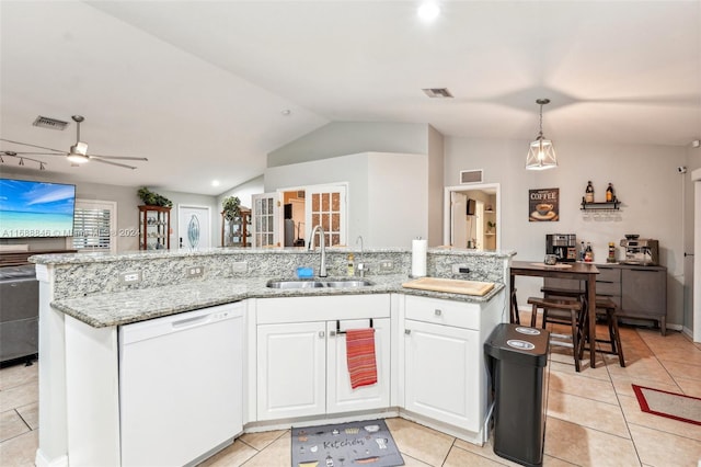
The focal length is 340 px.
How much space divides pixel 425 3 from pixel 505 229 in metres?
3.89

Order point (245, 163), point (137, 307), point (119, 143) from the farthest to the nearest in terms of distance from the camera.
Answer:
point (245, 163)
point (119, 143)
point (137, 307)

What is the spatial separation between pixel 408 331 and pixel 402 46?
85.7 inches

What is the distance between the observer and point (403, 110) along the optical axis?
14.3ft

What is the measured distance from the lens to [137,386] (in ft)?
4.92

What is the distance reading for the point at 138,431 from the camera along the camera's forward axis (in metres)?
1.52

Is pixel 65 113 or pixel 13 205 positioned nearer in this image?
pixel 65 113

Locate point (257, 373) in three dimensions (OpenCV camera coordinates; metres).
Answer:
(-0.55, 0.82, 2.03)

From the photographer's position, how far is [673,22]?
2.00 meters

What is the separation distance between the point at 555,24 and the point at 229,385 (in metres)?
2.93

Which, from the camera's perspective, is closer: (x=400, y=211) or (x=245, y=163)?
(x=400, y=211)

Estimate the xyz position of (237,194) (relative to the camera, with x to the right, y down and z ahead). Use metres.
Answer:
(-3.02, -1.04, 9.16)

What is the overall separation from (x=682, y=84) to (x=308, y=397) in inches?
144

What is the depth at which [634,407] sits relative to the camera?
96.7 inches

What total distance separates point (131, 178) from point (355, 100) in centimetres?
553

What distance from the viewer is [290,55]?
10.5 ft

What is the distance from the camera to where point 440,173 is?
543 cm

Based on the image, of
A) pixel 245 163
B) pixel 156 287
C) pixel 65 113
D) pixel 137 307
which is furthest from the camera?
pixel 245 163

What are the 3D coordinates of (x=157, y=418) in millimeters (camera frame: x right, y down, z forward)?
(-884, 844, 1573)

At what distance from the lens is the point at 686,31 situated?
6.77ft

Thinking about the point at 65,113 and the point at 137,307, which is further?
the point at 65,113

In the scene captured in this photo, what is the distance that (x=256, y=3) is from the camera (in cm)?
244

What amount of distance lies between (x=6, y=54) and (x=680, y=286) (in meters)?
7.71
